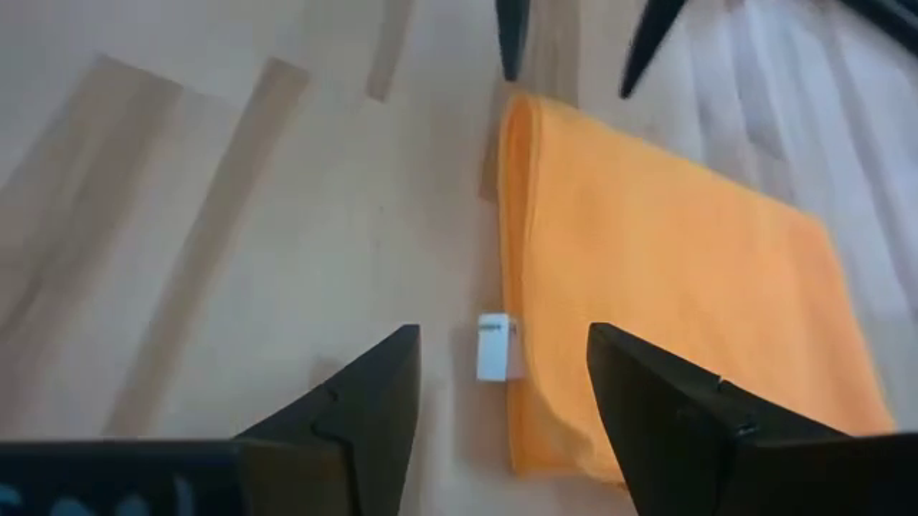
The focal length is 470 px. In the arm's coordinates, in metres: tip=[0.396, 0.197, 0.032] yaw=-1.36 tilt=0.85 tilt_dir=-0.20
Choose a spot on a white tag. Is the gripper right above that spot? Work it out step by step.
White tag: pixel (502, 367)
Where the gripper would land: (430, 370)
Error right in the image ≈ 0.023 m
Error up in the image ≈ 0.001 m
Image right, in the arm's axes = (cos(yaw), sin(yaw)) = (cos(-1.36), sin(-1.36)) = (0.209, -0.978)
Image up, in the arm's axes = (-sin(yaw), cos(yaw)) = (0.978, 0.209)
Move = error right · image right + error up · image up = 0.023 · (0.209, -0.978) + 0.001 · (0.978, 0.209) = (0.006, -0.022) m
New position = tip + move = (0.396, 0.197) + (0.006, -0.022) = (0.402, 0.175) m
Distance to move = √(0.006² + (-0.022)²) = 0.023 m
Lined up (within 0.02 m)? 0.023 ≥ 0.02, so no
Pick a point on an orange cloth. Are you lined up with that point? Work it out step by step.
Orange cloth: pixel (651, 250)
Where the gripper would land: (430, 370)
Error right in the image ≈ 0.096 m
Error up in the image ≈ 0.056 m
Image right, in the arm's axes = (cos(yaw), sin(yaw)) = (cos(-1.36), sin(-1.36)) = (0.209, -0.978)
Image up, in the arm's axes = (-sin(yaw), cos(yaw)) = (0.978, 0.209)
Move = error right · image right + error up · image up = 0.096 · (0.209, -0.978) + 0.056 · (0.978, 0.209) = (0.075, -0.082) m
New position = tip + move = (0.396, 0.197) + (0.075, -0.082) = (0.471, 0.115) m
Distance to move = √(0.075² + (-0.082)²) = 0.111 m
Lined up (within 0.02 m)? 0.111 ≥ 0.02, so no
